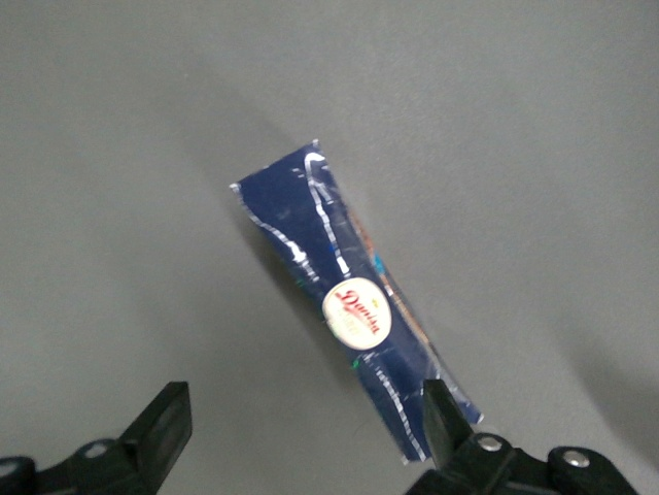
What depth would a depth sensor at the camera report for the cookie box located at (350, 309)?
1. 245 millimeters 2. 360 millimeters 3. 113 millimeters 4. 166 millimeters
4

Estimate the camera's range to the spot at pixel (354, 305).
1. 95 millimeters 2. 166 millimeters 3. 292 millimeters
2

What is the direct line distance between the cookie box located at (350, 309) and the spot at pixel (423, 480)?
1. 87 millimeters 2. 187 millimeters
1

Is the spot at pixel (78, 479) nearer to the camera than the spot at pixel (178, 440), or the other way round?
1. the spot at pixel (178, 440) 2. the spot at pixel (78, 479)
2

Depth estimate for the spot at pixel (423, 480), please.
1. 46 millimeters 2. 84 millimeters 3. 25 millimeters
2

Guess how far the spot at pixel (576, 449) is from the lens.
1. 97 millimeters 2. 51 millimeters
1

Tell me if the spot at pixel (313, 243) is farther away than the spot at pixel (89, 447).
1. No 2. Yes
2

